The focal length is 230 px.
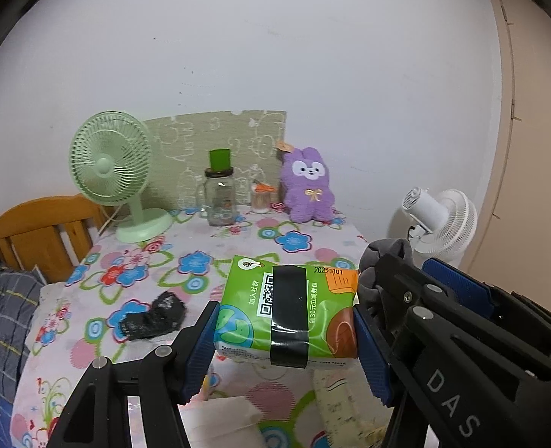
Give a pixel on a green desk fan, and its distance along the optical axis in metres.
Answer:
(111, 169), 0.380 metres

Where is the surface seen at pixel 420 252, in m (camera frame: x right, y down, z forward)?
(0.498, 0.089, 0.688)

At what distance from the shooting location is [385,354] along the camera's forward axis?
0.064 m

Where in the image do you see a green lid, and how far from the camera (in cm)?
(219, 160), 51.9 cm

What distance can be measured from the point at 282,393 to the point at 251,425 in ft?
0.214

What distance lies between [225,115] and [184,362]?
2.098ft

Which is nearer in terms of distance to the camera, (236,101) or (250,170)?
(236,101)

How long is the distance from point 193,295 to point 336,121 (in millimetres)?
606

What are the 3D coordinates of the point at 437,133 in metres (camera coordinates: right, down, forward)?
(0.618, -0.369, 0.694)

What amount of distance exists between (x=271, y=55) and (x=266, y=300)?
66.0 centimetres

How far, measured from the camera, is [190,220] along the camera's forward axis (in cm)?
60.3

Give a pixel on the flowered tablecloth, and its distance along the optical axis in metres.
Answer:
(191, 246), 0.495 metres

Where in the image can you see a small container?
(262, 198)

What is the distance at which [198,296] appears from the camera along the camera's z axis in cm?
35.7

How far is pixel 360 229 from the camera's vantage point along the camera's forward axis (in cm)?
83.2

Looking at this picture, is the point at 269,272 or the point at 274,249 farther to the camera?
the point at 274,249

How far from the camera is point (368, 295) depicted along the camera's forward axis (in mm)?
113

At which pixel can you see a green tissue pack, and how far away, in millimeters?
(286,313), 102 millimeters

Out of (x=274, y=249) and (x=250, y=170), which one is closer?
(x=274, y=249)

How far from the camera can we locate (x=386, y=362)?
0.197 ft

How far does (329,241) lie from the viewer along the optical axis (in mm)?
520

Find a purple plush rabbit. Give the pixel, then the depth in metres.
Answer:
(309, 186), 0.590 metres

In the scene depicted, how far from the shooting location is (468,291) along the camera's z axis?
8.8cm
